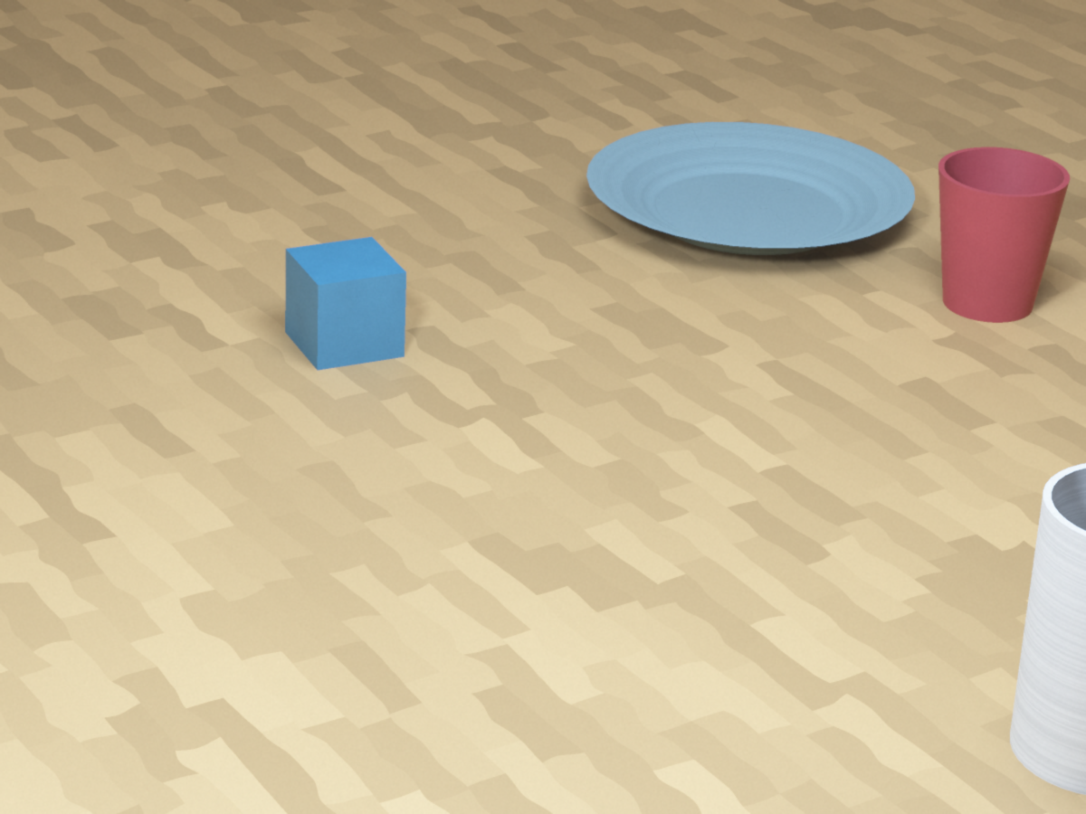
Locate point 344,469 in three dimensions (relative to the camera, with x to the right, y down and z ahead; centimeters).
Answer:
(-9.2, 2.9, 134.9)

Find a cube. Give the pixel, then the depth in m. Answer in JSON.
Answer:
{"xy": [345, 303], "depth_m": 1.430}

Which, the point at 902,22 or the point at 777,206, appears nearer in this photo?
the point at 777,206

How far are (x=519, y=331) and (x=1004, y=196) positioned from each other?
256 millimetres

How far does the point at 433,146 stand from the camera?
1.712 metres

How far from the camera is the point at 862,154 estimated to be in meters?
1.679

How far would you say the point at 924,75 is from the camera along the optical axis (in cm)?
185.7

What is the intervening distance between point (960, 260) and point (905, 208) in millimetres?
99

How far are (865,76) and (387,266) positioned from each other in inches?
20.28

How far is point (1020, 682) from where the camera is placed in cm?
115.1

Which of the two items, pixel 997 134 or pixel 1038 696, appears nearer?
pixel 1038 696

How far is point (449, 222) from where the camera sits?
1.612 meters

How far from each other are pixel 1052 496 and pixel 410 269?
0.514 metres

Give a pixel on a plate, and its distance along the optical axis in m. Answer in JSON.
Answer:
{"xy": [750, 186], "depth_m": 1.667}

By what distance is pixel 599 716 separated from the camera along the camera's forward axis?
46.11 inches

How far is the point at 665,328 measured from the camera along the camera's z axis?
150.1 centimetres

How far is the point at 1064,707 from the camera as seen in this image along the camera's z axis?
1.126 meters

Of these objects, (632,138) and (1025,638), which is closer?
(1025,638)

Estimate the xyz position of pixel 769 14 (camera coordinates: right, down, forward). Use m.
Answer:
(0.152, -0.262, 1.949)
